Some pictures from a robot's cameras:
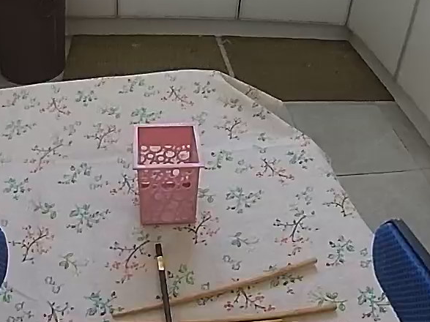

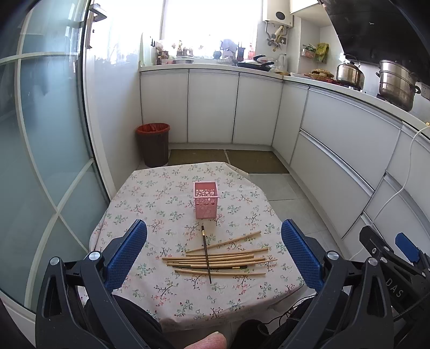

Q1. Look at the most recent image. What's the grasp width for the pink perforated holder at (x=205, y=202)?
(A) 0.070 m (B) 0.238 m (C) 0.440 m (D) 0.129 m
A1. (A)

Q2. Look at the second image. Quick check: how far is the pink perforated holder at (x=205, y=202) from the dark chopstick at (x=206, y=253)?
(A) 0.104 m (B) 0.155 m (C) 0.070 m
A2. (B)

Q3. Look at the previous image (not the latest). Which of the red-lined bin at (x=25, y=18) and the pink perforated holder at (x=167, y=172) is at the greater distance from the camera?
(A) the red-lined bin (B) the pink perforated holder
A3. (A)

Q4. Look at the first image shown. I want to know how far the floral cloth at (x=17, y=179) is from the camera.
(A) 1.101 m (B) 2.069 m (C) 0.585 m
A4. (C)

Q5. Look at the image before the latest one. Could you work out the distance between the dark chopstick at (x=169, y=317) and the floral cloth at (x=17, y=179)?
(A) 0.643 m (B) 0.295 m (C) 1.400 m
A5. (B)

